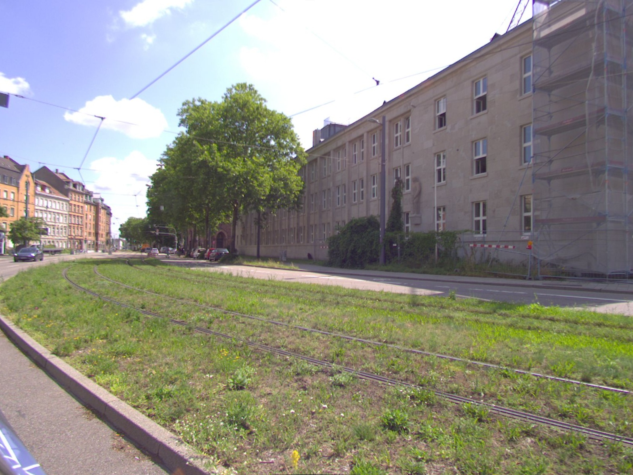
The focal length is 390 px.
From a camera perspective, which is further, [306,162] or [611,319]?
[306,162]

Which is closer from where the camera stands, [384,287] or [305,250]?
[384,287]

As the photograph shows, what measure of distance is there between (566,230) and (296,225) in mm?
35818

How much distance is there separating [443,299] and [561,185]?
1175cm

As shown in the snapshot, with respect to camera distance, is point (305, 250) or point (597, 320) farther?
point (305, 250)

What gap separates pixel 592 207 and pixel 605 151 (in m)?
3.75

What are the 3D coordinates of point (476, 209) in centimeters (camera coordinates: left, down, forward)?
(-948, -159, 2342)

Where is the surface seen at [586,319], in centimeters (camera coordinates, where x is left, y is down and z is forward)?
(-544, 160, 801)

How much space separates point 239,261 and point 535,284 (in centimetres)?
2416

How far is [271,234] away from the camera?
196 feet

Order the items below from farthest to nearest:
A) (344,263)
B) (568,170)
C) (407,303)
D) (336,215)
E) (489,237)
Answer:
(336,215) → (344,263) → (489,237) → (568,170) → (407,303)

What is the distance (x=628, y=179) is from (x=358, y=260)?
13.7 metres

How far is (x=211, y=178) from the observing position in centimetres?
3772

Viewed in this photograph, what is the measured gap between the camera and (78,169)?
21862 mm

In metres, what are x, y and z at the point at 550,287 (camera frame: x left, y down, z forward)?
(-8.35, 1.72, 14.16)

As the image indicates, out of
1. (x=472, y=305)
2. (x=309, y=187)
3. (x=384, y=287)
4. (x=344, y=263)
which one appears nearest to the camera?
(x=472, y=305)

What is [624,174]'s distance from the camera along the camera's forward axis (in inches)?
605

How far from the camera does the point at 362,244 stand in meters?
24.1

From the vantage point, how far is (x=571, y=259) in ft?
58.2

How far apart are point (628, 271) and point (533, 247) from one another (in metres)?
3.38

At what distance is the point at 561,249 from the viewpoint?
18177 mm

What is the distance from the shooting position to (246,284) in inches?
575

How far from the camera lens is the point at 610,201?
49.0 ft
